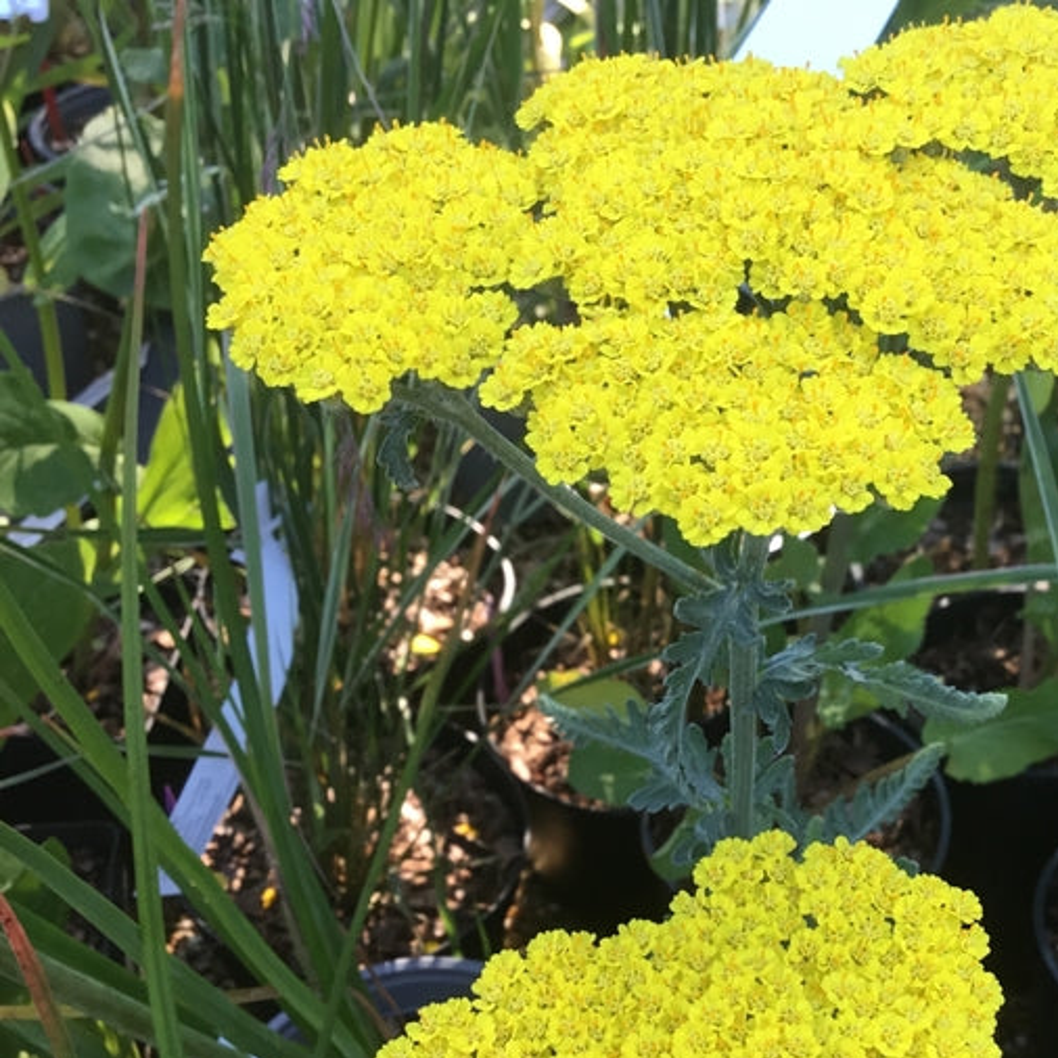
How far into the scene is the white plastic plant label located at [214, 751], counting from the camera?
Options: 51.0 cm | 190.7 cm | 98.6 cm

51.0 cm

